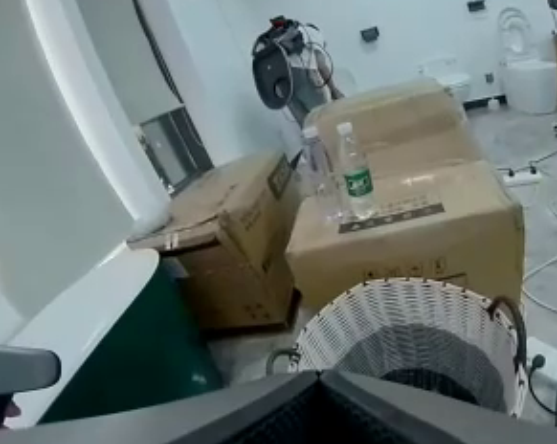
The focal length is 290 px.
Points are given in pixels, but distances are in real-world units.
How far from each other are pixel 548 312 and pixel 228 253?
98.9 cm

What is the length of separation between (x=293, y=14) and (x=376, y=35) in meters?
0.88

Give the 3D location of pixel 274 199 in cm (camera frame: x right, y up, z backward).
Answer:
(-1.6, 8.5, -111.8)

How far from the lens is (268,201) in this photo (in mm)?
1064

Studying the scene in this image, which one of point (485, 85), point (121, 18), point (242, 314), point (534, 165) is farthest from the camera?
point (485, 85)

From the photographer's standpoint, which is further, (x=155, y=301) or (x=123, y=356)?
(x=155, y=301)

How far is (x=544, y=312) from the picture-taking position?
2.002 ft

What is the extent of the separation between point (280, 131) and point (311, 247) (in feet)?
7.83

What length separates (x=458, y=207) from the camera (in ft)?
1.75

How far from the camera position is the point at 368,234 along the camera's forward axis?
23.57 inches

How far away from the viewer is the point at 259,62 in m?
1.87

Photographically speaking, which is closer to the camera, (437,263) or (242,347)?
(437,263)

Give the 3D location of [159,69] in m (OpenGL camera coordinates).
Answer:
(-0.860, 1.068, -1.896)

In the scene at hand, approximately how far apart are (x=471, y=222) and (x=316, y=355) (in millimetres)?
407

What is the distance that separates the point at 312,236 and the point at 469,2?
3.02m

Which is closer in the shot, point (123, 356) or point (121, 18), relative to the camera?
point (123, 356)

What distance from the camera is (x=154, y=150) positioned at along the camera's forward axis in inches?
75.14

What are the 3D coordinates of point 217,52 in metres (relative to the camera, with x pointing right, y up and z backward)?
(-0.504, 1.312, -2.095)

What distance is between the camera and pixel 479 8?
77.86 inches

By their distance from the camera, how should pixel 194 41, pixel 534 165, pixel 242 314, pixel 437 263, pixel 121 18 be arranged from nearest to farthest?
pixel 437 263, pixel 242 314, pixel 534 165, pixel 121 18, pixel 194 41

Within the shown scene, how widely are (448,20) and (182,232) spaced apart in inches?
118.90

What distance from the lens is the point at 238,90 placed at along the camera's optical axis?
7.474 feet

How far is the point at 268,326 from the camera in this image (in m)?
1.05
